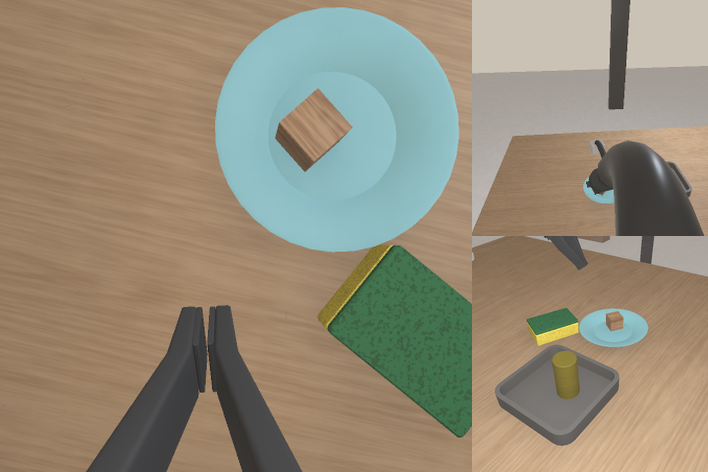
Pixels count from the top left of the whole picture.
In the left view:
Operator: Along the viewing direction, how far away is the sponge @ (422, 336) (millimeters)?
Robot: Close to 176 mm.
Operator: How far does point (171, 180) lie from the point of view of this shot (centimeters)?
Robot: Depth: 21.7 cm.
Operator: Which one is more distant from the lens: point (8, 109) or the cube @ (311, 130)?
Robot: Point (8, 109) lies farther out.
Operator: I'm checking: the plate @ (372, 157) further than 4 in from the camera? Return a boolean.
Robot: True
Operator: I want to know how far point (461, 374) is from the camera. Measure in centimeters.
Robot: 17.5 cm, roughly.
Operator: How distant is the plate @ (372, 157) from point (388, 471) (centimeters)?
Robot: Roughly 20.2 cm.
